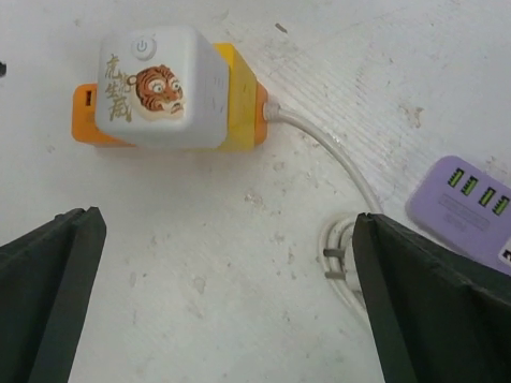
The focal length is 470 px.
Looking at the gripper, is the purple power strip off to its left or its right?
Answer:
right
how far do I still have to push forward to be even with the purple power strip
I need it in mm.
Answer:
78 mm
